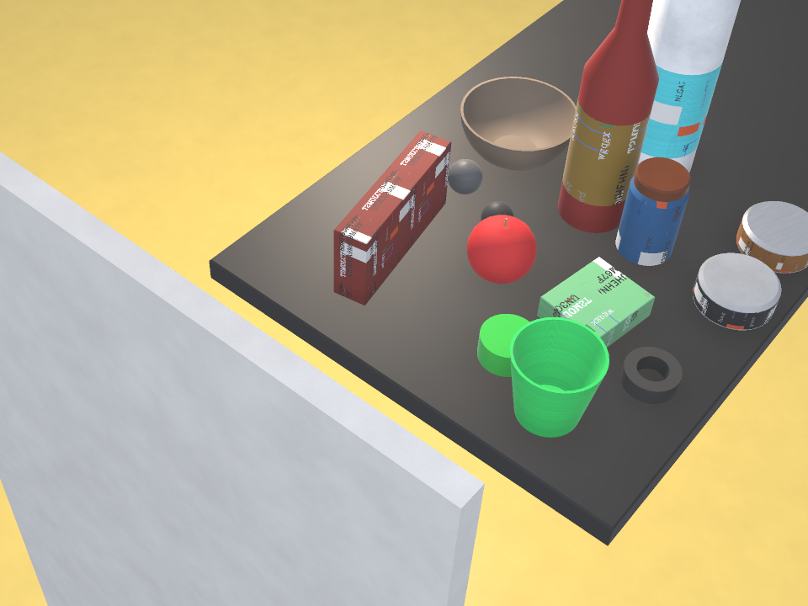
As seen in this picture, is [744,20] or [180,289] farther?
[744,20]

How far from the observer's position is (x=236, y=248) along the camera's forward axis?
1.239 m

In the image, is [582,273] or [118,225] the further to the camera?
[118,225]

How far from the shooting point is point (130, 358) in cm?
74.9

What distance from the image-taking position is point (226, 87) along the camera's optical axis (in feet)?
8.529

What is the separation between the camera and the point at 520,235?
1.180m

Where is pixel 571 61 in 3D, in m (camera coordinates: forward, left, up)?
(1.497, -0.217, 0.313)

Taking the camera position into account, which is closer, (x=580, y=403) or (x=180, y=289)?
(x=180, y=289)

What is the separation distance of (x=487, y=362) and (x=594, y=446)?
0.433 ft

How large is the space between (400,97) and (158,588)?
1.762 m

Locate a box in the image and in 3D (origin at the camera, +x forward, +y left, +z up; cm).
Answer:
(598, 300), at (117.0, -19.7, 0.2)

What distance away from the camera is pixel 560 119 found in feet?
4.473

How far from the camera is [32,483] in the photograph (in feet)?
3.537

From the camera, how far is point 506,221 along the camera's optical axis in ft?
3.862

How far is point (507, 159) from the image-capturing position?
1295mm

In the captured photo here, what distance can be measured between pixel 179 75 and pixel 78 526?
68.32 inches

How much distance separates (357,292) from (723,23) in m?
0.465

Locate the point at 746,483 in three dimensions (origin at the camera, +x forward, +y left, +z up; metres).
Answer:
(1.934, -0.573, -0.302)
